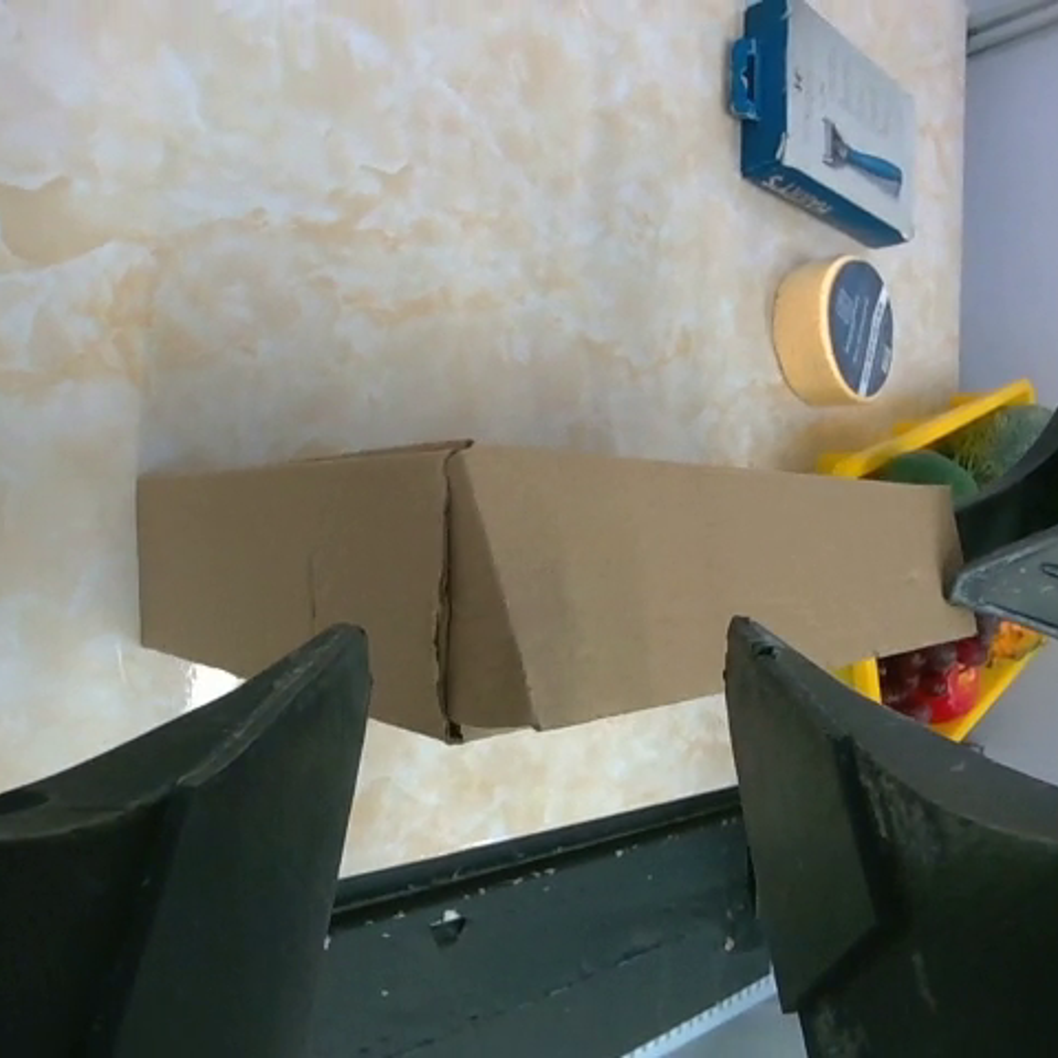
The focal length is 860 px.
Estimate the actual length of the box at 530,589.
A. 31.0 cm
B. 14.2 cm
A. 31.0 cm
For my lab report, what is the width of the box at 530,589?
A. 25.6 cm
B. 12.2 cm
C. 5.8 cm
C. 5.8 cm
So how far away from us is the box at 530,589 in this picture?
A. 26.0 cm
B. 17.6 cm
B. 17.6 cm
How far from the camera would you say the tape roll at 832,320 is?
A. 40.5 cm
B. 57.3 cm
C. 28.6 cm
B. 57.3 cm
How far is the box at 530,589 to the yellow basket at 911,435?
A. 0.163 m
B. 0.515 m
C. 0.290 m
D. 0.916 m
B. 0.515 m
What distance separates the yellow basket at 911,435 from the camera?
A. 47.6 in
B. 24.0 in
B. 24.0 in
